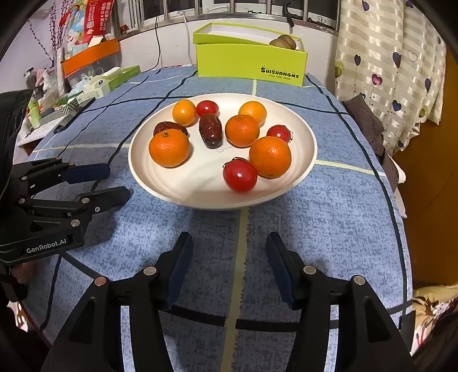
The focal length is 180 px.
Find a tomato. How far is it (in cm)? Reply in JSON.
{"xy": [240, 175], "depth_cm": 13.4}
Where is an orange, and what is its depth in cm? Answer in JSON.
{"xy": [270, 156], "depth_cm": 13.2}
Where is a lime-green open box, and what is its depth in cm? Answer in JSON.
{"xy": [249, 57], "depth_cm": 32.3}
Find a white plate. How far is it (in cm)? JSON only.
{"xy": [183, 189], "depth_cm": 15.0}
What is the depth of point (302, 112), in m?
0.252
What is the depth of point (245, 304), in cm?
9.6
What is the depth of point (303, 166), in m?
0.146
